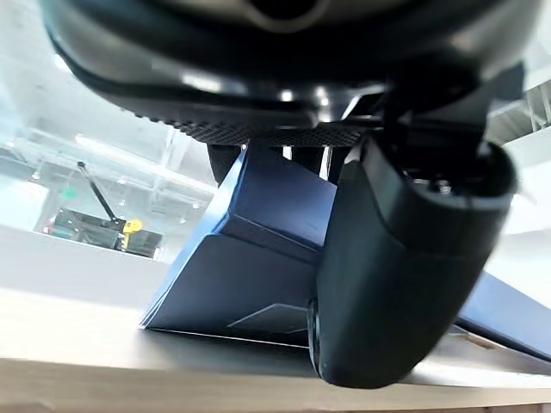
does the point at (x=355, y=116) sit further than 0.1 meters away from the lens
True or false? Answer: False
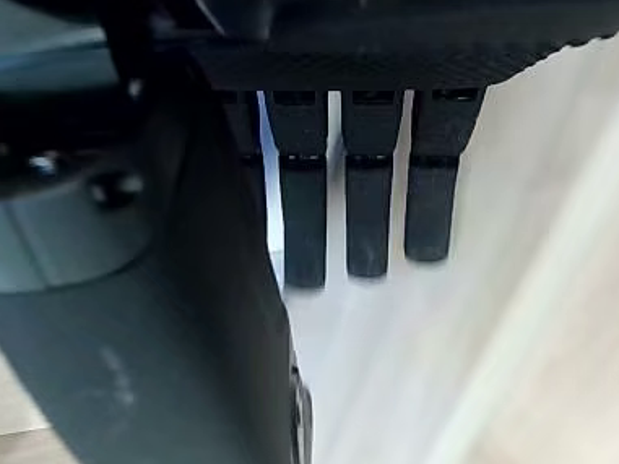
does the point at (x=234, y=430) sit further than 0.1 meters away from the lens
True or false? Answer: False
